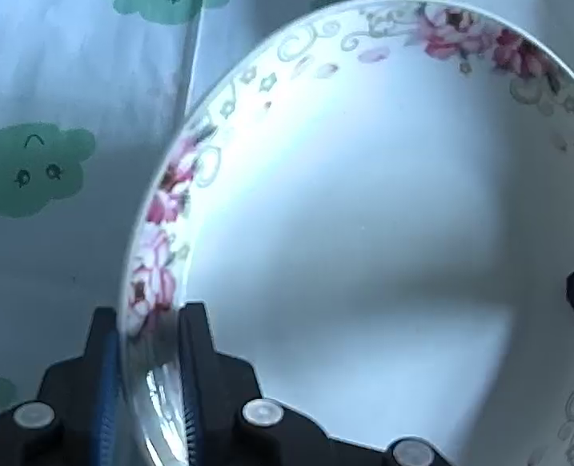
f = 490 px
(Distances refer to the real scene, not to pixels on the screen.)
Can you measure the spot at (88, 263) to the spot at (523, 89)?
6.9 inches
How far is it from the spot at (151, 155) over to the spot at (264, 127)?
3.3 inches
Work out how far the spot at (88, 263) is from the camera's viewpoint.
7.3 inches
What's the straight distance from the spot at (555, 352) over to the spot at (355, 435)?
3.0 inches
Is the separation between the spot at (381, 399) and the camera under 8 inches?
yes
Find the distance between the spot at (355, 435) and the camera.
5.6 inches
i need the depth for the spot at (264, 127)
5.2 inches
